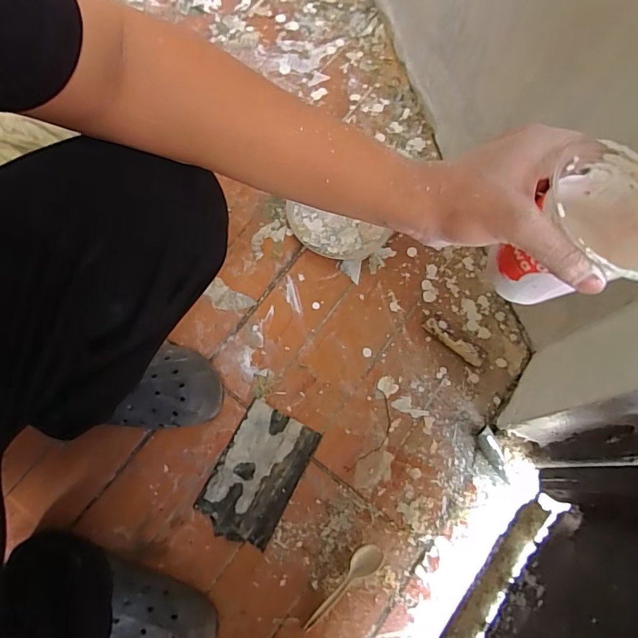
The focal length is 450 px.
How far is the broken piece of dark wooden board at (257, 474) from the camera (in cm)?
63.9
